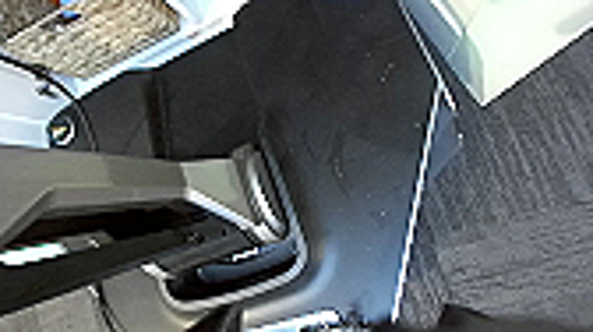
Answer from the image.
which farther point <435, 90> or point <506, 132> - point <506, 132>
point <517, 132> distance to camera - 606 mm
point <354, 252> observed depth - 374 mm
